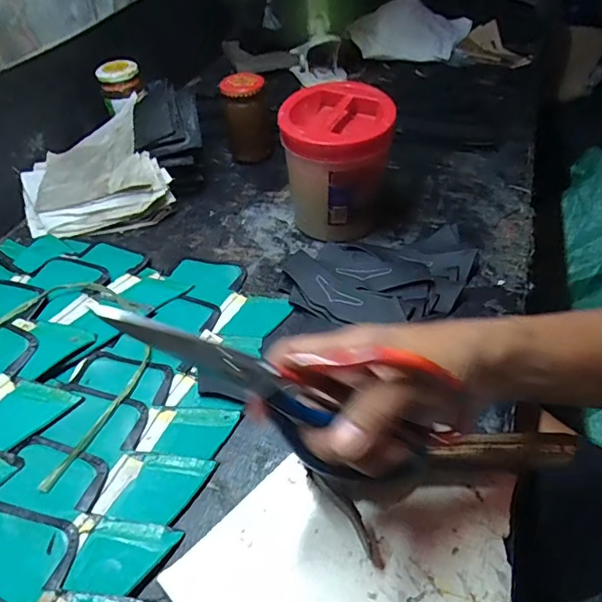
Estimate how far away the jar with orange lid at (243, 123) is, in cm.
67.3
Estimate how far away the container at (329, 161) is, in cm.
55.2
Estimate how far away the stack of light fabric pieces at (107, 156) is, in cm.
64.9
